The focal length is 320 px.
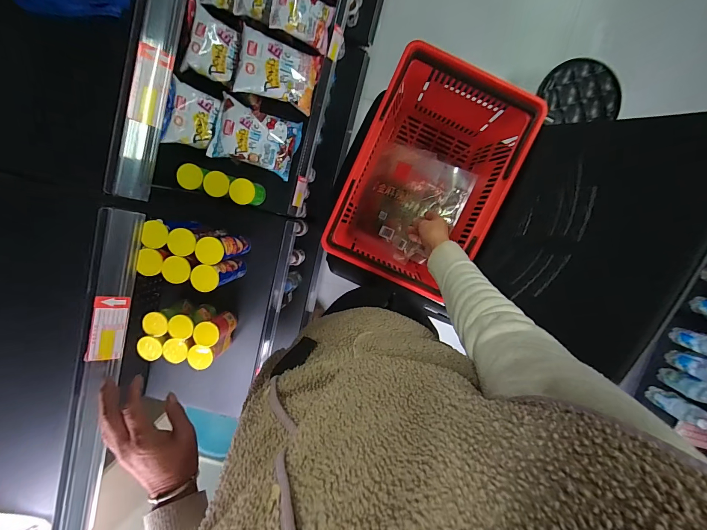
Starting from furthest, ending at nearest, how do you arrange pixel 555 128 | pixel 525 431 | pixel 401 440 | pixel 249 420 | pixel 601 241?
pixel 555 128, pixel 601 241, pixel 249 420, pixel 401 440, pixel 525 431

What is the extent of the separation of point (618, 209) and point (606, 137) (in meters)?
0.148

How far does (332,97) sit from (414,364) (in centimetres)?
116.4

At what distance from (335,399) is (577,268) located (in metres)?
0.558

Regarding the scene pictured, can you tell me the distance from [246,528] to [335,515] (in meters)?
0.077

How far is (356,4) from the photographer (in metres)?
1.115

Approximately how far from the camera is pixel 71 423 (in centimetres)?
45.0

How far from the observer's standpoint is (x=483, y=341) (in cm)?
38.2

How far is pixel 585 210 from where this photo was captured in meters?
0.635

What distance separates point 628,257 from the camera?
52.7 centimetres

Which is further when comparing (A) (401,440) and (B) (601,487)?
(A) (401,440)

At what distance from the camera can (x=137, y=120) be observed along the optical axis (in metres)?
0.408

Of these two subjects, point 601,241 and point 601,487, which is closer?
point 601,487

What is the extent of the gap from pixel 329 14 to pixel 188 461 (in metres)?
1.060

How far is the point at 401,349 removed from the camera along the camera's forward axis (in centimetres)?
39.7

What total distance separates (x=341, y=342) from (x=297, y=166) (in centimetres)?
67.4

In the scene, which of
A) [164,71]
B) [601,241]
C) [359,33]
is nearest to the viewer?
[164,71]

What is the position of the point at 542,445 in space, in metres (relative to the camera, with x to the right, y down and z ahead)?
(0.103, 0.098, 0.177)

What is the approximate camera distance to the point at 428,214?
29.47 inches

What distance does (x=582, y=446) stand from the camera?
0.171m

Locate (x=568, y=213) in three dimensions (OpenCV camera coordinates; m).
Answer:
(0.452, -0.109, 0.677)

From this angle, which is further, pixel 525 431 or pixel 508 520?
pixel 525 431

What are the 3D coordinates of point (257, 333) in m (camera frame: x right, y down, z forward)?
(-0.313, 0.222, 1.058)
